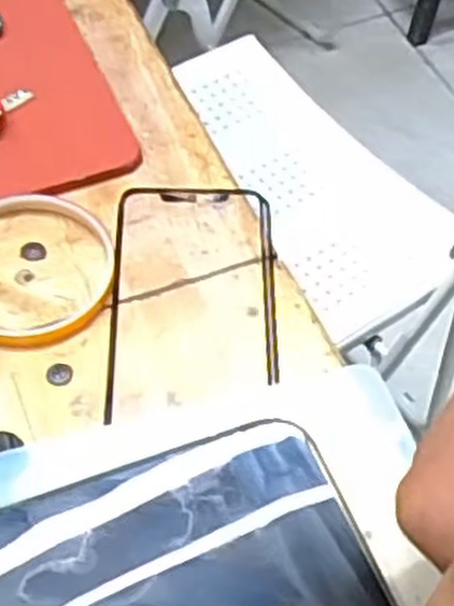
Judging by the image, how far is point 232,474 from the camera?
0.202m

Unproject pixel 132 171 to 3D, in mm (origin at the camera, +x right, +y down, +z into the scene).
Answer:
(-48, -66, 443)

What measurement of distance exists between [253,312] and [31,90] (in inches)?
6.94

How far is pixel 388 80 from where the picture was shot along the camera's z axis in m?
1.560

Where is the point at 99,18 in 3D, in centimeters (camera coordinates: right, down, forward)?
(-7.4, -16.3, 50.9)

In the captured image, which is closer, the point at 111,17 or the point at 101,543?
the point at 101,543

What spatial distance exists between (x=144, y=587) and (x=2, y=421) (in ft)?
0.637

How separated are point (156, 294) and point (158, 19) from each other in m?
0.558

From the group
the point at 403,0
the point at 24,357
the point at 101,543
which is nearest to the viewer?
the point at 101,543

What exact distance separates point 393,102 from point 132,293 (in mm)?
1218

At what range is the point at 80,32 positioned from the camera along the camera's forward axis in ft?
1.647

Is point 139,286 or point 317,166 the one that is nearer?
point 139,286

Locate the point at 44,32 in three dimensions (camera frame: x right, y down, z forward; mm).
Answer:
(-104, -152, 498)

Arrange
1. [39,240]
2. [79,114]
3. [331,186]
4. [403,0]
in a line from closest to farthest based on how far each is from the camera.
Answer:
[39,240], [79,114], [331,186], [403,0]

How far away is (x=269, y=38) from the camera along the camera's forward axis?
1571 mm

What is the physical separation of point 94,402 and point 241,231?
11.7cm

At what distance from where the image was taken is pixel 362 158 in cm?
89.9

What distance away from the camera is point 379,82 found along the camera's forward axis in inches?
61.17

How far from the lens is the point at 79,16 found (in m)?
0.511

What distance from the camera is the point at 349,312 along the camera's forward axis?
2.533ft

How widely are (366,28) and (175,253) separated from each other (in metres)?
1.320

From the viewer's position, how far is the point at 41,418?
364 mm

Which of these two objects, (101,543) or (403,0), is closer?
(101,543)
